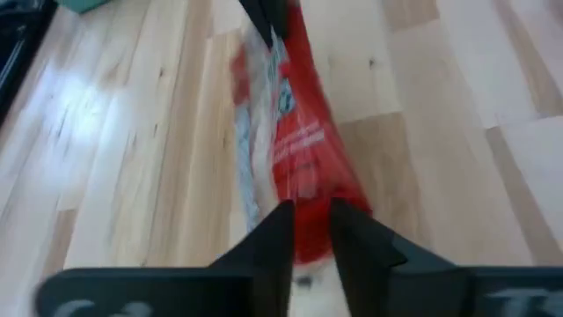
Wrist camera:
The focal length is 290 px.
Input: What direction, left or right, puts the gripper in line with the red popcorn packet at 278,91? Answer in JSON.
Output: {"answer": "left"}
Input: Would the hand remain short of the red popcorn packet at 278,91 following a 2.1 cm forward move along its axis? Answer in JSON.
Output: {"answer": true}
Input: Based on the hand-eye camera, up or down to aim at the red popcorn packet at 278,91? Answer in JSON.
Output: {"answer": "up"}
